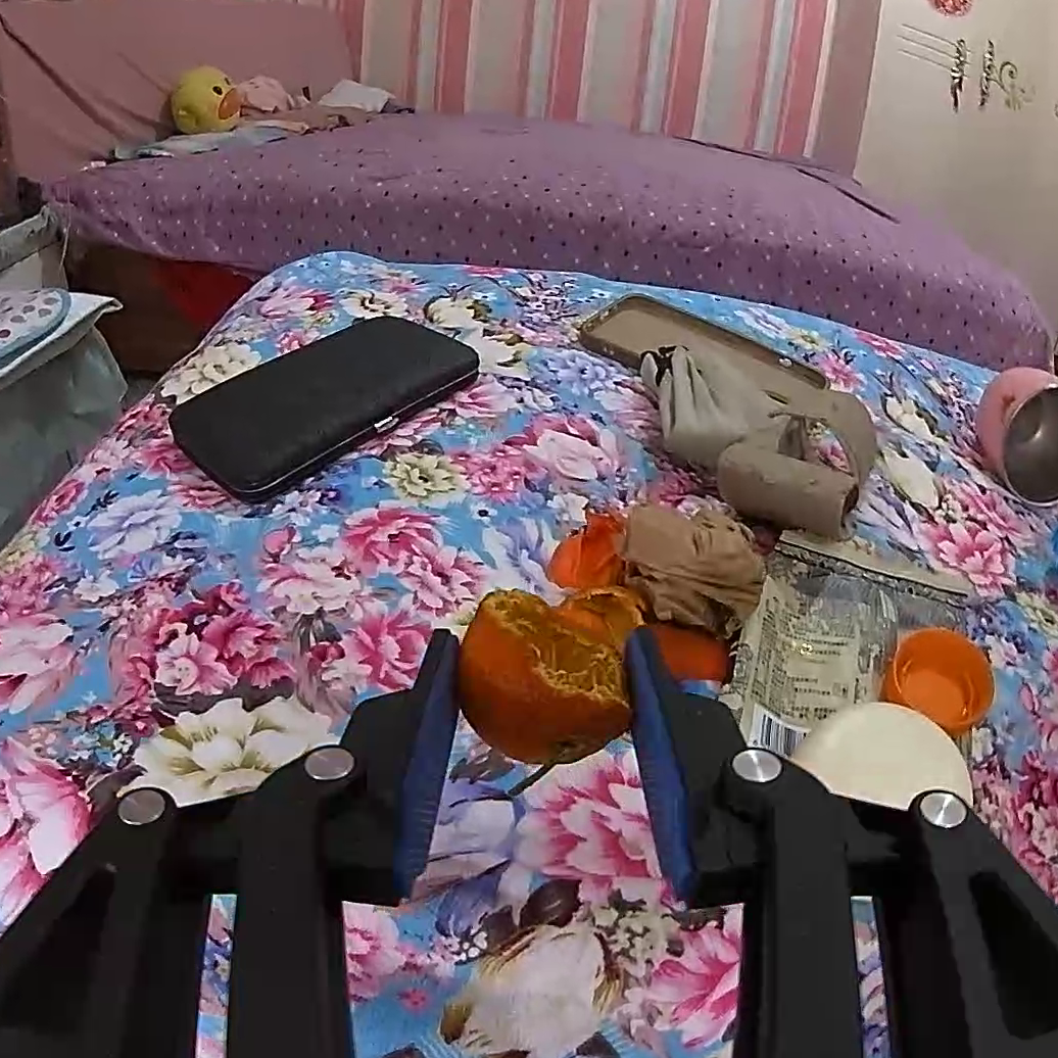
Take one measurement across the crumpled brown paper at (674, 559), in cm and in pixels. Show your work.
Physical size ≈ 4.9 cm
Opposite edges: (621, 542), (762, 589)
Apparent size = √((762 − 621)² + (589 − 542)²) = 149 px
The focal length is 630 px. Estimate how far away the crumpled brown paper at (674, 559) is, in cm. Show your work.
Distance from the camera = focal length × physical size / apparent size = 630 × 4.9 / 149 = 20.7 cm
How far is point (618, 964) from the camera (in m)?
0.116
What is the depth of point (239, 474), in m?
0.239
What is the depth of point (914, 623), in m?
0.204
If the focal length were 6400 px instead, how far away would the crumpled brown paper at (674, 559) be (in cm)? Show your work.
Distance from the camera = focal length × physical size / apparent size = 6400 × 4.9 / 149 = 210.5 cm
